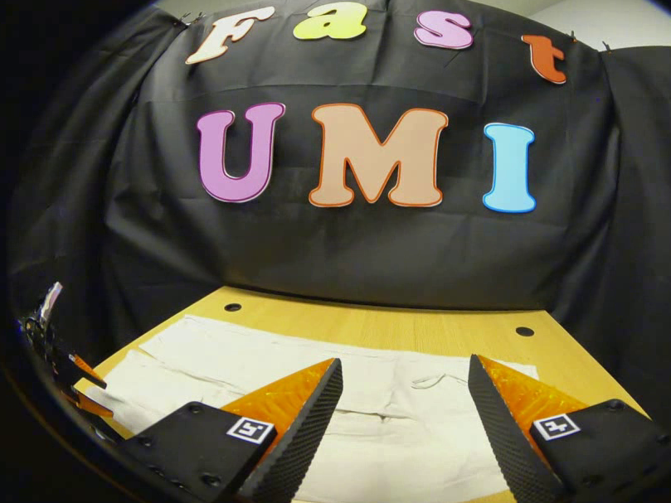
Question: Of the two, the point at (x=230, y=395) and the point at (x=427, y=80), which one is farther back? Answer in JSON.
Answer: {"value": "point at (x=427, y=80)"}

Question: The point at (x=528, y=244) and the point at (x=622, y=215): distance (millimetres)? Answer in JSON.
Answer: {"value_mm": 457}

Question: What is the depth value of the point at (x=576, y=98) (millimetres)? Answer in JSON.
Answer: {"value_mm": 503}

